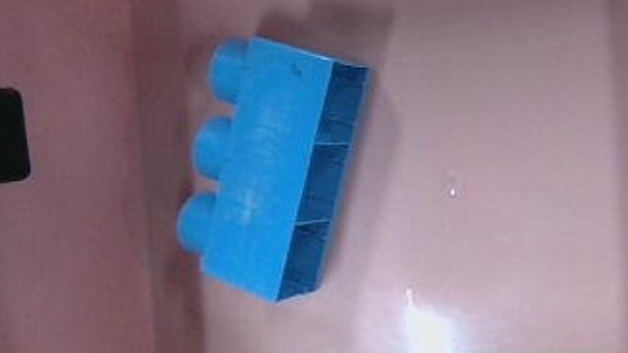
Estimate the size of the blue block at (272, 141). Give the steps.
Real size ≈ 9.2 cm
Endpoints: (238, 284), (295, 49)
Apparent size = sqrt((295 - 238)^2 + (284 - 49)^2) = 242 px
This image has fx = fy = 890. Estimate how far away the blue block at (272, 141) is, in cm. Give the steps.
Depth = focal length * real size / apparent size = 890 * 9.2 / 242 = 33.8 cm
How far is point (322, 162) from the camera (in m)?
0.340
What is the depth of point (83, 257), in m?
0.371
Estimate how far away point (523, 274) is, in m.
0.330
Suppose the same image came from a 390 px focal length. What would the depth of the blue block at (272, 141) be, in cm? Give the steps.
Depth = focal length * real size / apparent size = 390 * 9.2 / 242 = 14.8 cm
